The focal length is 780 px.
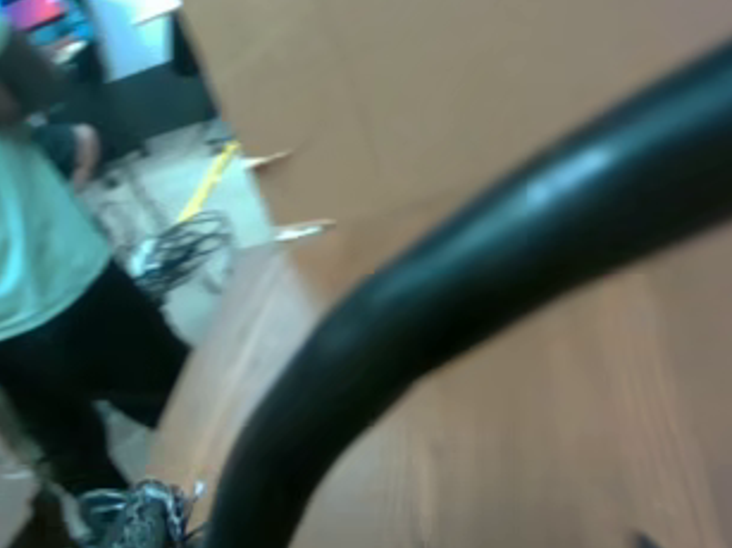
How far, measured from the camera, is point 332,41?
2.734 ft

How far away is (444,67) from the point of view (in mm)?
842

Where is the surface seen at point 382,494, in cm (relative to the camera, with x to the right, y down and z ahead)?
(0.9, 15.8, 57.5)

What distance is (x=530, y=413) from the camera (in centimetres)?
60.3

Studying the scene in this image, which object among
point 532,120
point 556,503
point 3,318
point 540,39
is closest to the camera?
point 556,503

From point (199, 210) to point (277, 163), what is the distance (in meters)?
2.810

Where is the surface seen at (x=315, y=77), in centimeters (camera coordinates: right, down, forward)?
(-5.7, -21.9, 85.8)

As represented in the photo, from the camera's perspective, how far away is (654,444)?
1.803 ft

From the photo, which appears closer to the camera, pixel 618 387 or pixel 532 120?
pixel 618 387

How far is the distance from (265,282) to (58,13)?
2.409m

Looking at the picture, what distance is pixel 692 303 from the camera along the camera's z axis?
65.6 centimetres

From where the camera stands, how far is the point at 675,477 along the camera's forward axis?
524mm

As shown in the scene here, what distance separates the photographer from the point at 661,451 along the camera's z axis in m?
0.545

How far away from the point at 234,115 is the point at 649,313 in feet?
1.603

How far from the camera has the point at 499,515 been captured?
0.534 meters

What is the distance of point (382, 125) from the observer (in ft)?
2.907

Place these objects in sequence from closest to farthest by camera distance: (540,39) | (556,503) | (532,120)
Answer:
(556,503) → (540,39) → (532,120)

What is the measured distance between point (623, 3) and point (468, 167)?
0.737ft

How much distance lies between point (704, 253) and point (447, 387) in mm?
243

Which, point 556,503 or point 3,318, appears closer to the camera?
point 556,503

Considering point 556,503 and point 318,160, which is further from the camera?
point 318,160

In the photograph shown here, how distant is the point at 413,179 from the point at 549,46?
0.203m

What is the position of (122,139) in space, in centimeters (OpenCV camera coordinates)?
(-139.0, -77.4, 425.3)
